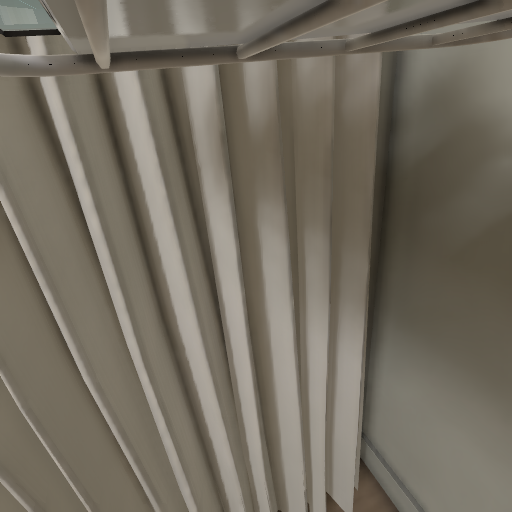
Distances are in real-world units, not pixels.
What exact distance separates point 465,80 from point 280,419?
504 millimetres

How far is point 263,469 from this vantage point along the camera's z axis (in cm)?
45.5

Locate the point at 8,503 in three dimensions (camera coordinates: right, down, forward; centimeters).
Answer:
(-28.5, 28.5, 36.0)

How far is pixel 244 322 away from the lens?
1.085 feet

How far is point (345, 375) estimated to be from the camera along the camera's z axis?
1.558 feet

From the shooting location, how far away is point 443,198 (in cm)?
40.3

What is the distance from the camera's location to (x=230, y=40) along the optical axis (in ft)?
0.47

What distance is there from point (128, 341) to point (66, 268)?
0.09m

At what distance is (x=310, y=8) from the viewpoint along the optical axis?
10.1 centimetres

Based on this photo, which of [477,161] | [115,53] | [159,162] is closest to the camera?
[115,53]

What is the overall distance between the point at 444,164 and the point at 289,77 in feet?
0.75

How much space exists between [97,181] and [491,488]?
0.64 meters

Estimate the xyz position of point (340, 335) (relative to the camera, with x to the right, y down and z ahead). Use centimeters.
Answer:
(12.1, 11.4, 44.9)

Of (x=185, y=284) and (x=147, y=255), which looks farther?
(x=147, y=255)

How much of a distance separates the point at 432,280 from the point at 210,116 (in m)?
0.39

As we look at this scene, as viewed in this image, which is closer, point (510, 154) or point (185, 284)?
point (185, 284)

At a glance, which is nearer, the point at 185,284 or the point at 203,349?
the point at 185,284

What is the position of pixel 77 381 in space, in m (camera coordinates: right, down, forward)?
(-0.203, 0.142, 0.355)

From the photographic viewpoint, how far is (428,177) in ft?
1.36

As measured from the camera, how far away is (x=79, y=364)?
27.7 cm

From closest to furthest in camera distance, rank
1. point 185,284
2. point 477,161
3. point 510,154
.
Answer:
point 185,284 < point 510,154 < point 477,161

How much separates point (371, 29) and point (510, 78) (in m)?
0.25

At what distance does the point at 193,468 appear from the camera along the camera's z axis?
0.43 meters
